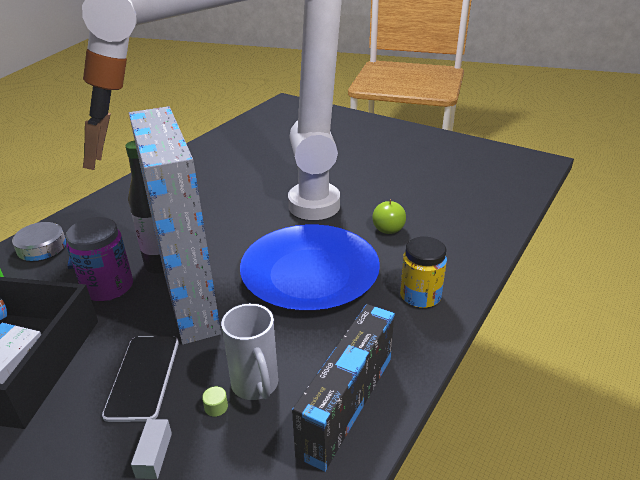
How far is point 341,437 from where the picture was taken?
0.683 metres

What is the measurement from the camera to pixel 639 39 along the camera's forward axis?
361.6cm

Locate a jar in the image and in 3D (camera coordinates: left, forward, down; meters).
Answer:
[423,272], at (-0.156, 0.845, 0.049)

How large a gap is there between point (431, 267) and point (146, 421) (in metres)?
0.450

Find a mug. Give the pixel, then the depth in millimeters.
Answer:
[250,351], 696 millimeters

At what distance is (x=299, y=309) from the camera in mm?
857

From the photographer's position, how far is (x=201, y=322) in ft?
2.701

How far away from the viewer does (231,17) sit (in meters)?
4.291

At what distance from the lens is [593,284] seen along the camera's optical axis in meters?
1.962

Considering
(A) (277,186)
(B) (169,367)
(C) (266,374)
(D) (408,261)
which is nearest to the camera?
(C) (266,374)

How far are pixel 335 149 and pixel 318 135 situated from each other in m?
0.044

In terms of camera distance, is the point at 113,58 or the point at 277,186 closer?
the point at 113,58

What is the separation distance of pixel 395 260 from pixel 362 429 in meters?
0.361

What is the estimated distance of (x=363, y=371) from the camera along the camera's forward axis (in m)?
0.692

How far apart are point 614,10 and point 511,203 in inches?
124.22

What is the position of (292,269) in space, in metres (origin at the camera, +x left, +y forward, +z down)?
(0.048, 0.972, 0.051)

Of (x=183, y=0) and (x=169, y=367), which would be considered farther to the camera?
(x=183, y=0)

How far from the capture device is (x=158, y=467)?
659 mm

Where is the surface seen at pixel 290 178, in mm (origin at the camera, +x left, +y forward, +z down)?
(66, 1247, -137)
